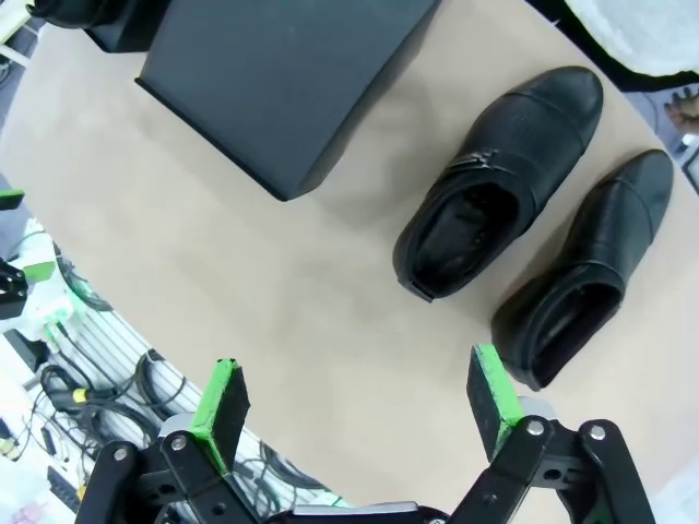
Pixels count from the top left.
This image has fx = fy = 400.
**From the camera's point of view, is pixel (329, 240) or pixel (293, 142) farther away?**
pixel (329, 240)

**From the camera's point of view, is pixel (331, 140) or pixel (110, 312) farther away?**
pixel (110, 312)

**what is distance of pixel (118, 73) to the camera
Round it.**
about 0.39 meters

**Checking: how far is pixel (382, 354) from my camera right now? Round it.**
about 0.43 meters

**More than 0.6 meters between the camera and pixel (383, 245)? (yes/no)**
no

